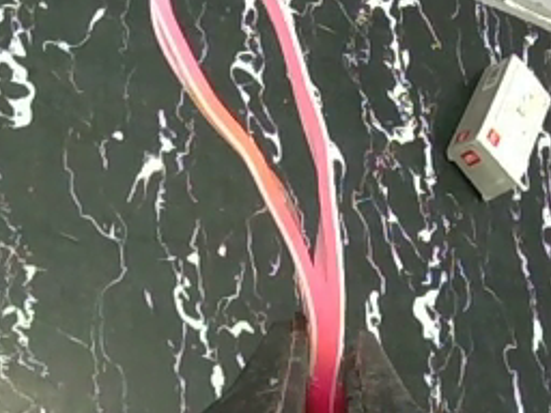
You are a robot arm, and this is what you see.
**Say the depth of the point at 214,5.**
approx. 56.3 centimeters

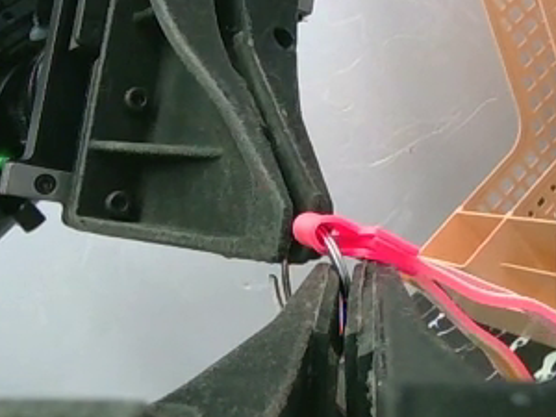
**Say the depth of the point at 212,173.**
approx. 18.4 centimeters

